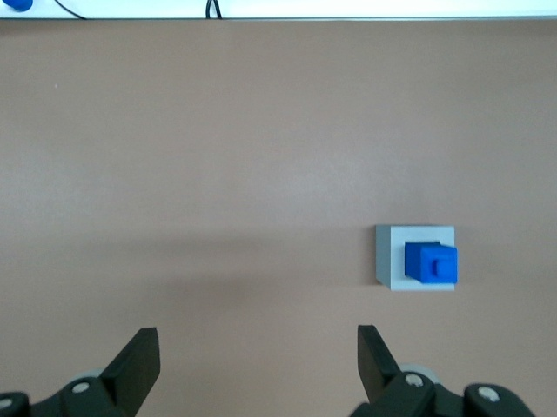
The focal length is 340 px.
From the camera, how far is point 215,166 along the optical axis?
0.554 m

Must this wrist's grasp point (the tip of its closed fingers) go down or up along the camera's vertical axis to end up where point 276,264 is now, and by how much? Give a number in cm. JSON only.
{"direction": "down", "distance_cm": 3.8}

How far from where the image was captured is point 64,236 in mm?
554

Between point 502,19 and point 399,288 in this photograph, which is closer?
point 399,288

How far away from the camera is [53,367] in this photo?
0.551 metres

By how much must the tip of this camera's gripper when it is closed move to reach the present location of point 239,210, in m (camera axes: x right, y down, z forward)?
(-0.060, -0.051, 0.399)

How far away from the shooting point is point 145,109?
555 millimetres

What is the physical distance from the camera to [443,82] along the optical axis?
552 mm

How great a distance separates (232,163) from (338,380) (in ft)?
1.306

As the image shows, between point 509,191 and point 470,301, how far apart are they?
19.2cm

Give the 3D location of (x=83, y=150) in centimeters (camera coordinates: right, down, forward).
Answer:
(-33.2, -9.8, 55.5)

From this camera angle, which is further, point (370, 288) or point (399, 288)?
point (370, 288)

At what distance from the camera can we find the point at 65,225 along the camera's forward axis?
1.817ft

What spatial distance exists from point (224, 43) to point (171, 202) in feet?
0.918

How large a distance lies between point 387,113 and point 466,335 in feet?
1.277

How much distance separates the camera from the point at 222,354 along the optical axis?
21.63 inches

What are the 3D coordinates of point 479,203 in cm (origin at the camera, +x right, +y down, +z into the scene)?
(32.6, -0.9, 54.9)

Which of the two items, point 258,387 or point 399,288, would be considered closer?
point 399,288

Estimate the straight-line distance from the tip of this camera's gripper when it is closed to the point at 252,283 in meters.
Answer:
0.405

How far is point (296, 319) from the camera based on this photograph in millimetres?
550

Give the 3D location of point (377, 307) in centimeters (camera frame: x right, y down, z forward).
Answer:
(15.6, 16.1, 54.9)

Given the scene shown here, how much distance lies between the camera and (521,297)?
1.791 ft

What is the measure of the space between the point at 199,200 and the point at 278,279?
183 mm

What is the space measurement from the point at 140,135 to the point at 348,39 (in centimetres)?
38.1

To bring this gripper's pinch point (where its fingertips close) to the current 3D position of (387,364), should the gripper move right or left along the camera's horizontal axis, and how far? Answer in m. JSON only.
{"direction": "right", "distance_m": 0.043}
